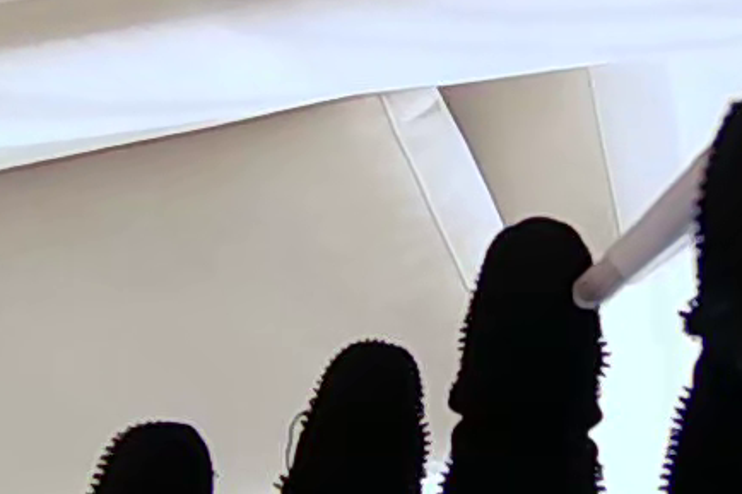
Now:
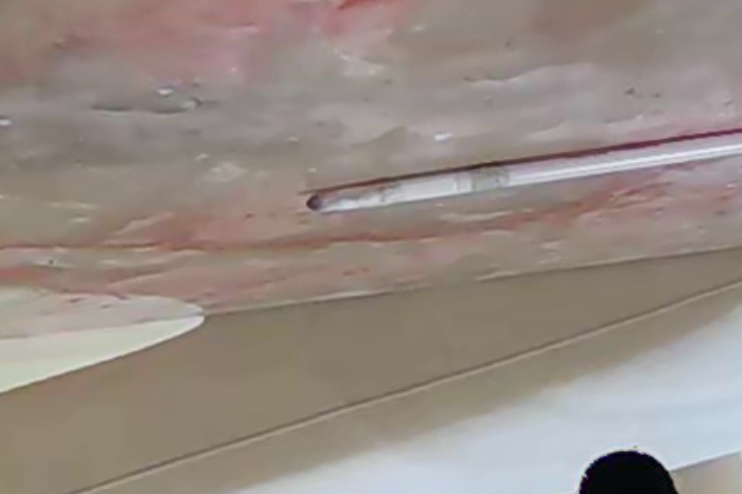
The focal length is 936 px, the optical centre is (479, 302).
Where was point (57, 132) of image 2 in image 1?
out of view
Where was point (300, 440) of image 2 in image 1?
out of view
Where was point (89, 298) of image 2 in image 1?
out of view
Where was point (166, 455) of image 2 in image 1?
out of view
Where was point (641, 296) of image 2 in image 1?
out of view
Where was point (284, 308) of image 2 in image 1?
out of view
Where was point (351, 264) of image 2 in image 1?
out of view
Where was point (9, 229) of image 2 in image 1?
out of view
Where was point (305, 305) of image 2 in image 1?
out of view
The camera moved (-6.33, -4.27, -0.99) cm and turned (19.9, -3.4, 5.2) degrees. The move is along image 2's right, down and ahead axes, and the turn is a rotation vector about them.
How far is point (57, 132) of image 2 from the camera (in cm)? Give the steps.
In image 1: out of view, so can't triangulate
Estimated depth ≈ 22.7 cm
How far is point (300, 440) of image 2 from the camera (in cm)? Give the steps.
In image 1: out of view, so can't triangulate
Estimated depth ≈ 50.5 cm
